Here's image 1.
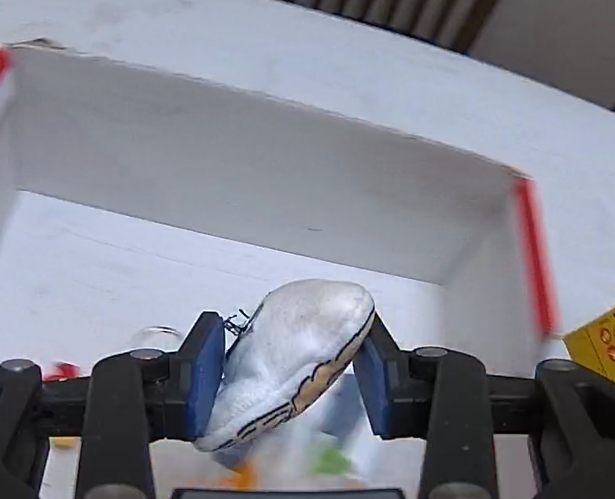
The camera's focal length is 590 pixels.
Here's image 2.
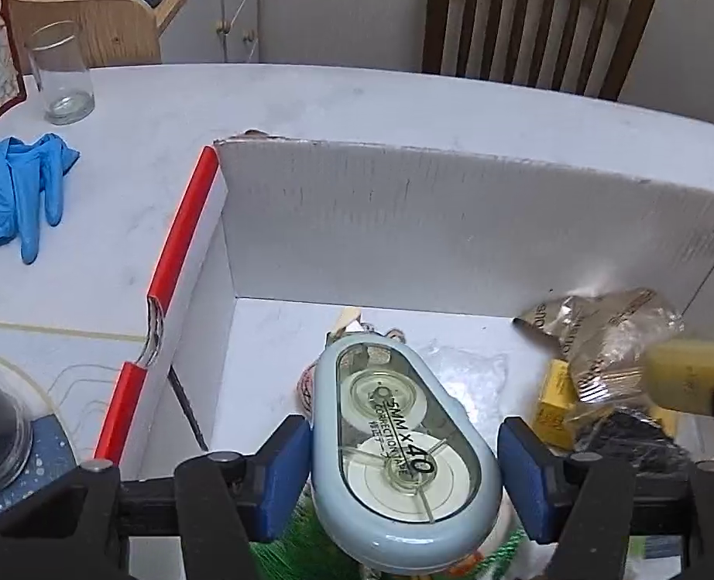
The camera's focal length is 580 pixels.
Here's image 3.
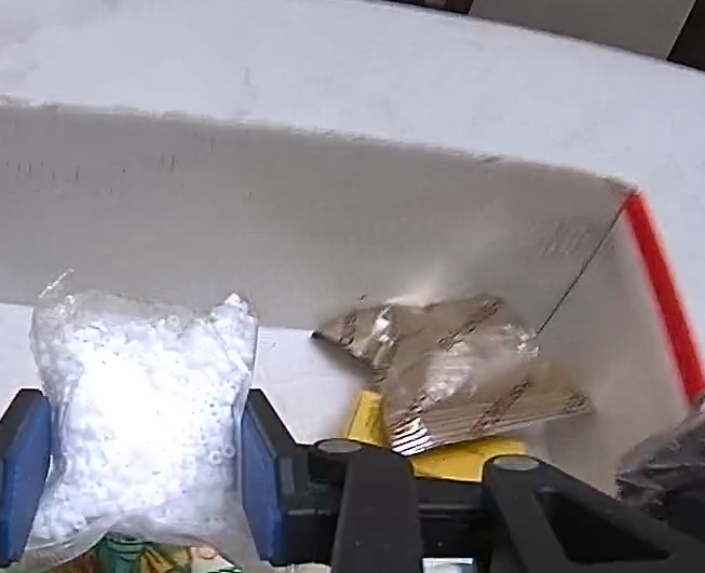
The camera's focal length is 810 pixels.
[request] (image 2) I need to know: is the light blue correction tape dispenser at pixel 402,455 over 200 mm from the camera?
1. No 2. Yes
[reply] 1.
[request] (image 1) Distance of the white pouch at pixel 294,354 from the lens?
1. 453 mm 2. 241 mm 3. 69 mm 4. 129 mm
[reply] 4.
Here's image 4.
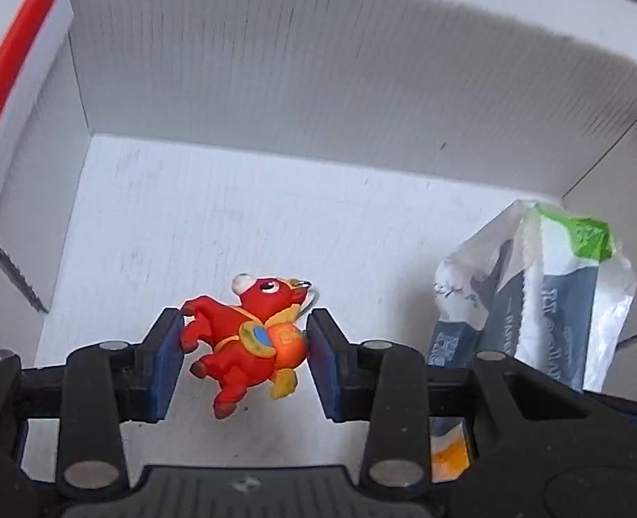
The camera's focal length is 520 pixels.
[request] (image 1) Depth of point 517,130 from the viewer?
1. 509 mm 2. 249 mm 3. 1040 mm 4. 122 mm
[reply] 1.
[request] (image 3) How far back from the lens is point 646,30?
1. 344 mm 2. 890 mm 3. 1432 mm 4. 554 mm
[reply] 3.
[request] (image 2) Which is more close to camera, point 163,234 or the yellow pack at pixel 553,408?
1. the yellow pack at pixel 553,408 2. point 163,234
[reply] 1.
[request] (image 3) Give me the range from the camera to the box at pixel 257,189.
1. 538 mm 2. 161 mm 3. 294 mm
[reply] 3.
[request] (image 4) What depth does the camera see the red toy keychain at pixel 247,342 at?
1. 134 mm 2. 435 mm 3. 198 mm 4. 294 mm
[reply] 1.
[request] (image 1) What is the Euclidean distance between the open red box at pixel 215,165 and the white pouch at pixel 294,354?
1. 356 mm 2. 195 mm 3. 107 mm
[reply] 2.
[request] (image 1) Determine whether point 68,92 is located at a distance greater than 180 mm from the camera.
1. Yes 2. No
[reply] 1.
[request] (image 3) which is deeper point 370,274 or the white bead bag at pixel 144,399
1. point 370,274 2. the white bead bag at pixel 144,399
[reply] 1.
